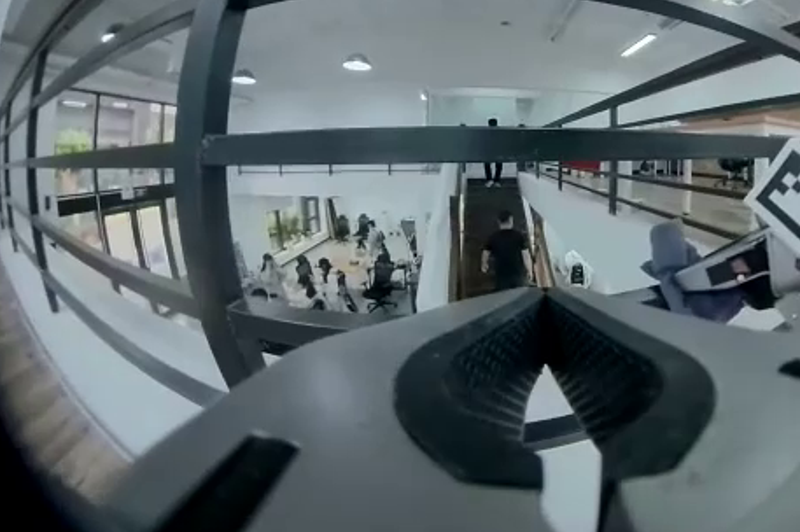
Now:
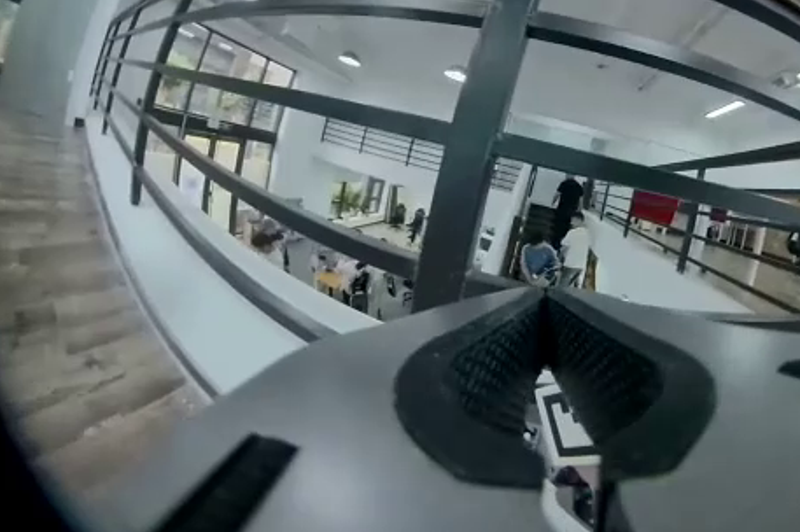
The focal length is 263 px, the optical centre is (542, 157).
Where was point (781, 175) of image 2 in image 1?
[699, 95]
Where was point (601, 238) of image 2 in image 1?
[539, 196]
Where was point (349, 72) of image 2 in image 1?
[246, 92]
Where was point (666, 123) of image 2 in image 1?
[584, 69]
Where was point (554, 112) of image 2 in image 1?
[469, 81]
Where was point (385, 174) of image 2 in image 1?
[315, 189]
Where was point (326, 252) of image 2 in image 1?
[275, 290]
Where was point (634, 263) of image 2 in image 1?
[573, 214]
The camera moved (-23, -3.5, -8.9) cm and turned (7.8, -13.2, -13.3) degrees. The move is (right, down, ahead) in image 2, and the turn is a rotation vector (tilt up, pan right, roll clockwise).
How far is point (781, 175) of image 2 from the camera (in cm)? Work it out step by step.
In image 1: (699, 95)
Lens distortion: too large to triangulate
Estimated depth ≈ 440.0 cm
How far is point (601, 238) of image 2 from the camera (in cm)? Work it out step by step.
In image 1: (539, 196)
Lens distortion: small
Corrected for the turn = (539, 196) rotated by (-7.8, 13.2, 13.3) degrees = (587, 240)
Disparity in x = 587 - 601 = -14 px
Pixels from centre = 587 - 542 = 45 px
Depth = (focal length × move right - pixels from centre × move ahead) / disparity = (263 × (-23) - 45 × (-8.9)) / (-14) = (-6049 - (-400.5)) / (-14) = -5648.5 / (-14) = 403.5 cm
